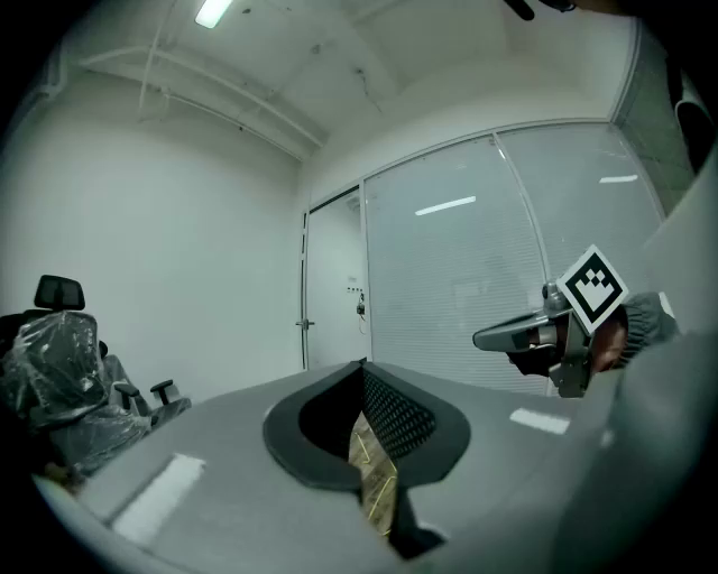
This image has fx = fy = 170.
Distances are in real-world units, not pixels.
### Measure the point at (374, 299) to the point at (217, 215), straight line. Tell me briefly.
About 1.67 meters apart.

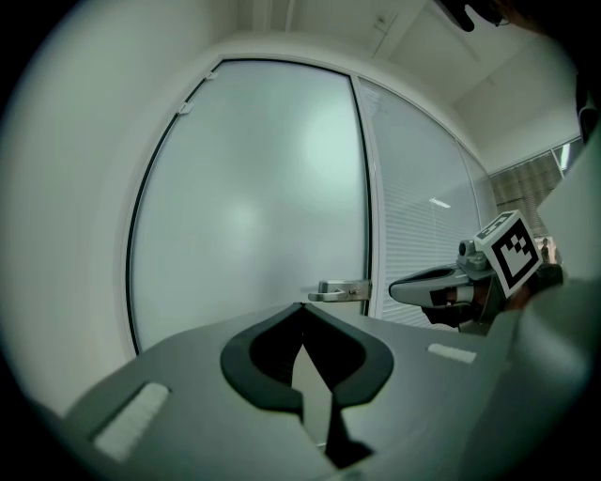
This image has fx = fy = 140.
### Measure the point at (270, 184) to the point at (184, 317), straight line. Tell me briefly.
About 0.51 meters apart.

